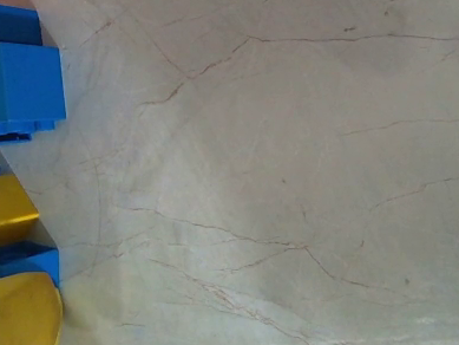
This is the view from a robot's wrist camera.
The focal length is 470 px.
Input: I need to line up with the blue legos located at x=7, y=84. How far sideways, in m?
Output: left by 0.132 m
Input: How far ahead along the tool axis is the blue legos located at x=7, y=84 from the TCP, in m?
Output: approx. 0.136 m
